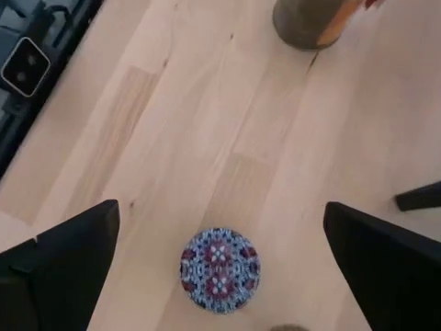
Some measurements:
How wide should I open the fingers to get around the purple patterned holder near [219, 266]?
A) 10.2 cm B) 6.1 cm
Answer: B) 6.1 cm
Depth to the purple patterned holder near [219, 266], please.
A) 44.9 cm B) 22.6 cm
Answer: B) 22.6 cm
